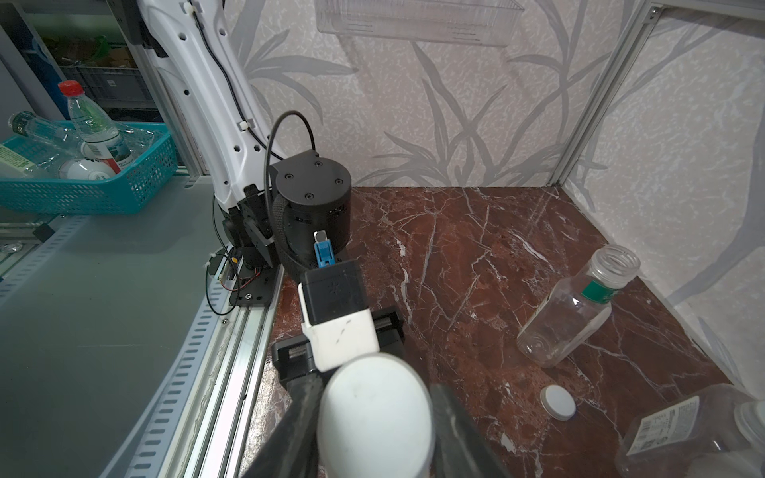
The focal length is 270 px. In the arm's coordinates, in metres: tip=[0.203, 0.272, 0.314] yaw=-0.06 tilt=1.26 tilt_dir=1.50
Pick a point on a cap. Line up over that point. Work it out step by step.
Cap: pixel (374, 406)
Where the gripper would land: (375, 394)
Gap right in the picture ≈ -0.001 m
Gap up in the picture ≈ -0.006 m
Picture right, in the arm's axes = (cos(yaw), sin(yaw)) = (cos(-0.06), sin(-0.06)) = (0.998, -0.060)
Picture up, in the arm's axes = (-sin(yaw), cos(yaw)) = (0.060, 0.998)
Move = gap right × picture right + gap up × picture up = -0.001 × (0.998, -0.060) + (-0.006) × (0.060, 0.998) = (-0.001, -0.006) m
Goal = tip + move = (0.203, 0.272) + (-0.001, -0.006) = (0.202, 0.266) m
Length of the move = √((-0.001)² + (-0.006)²) = 0.006 m
Lined up to begin with (within 0.02 m)? 0.006 < 0.02, so yes
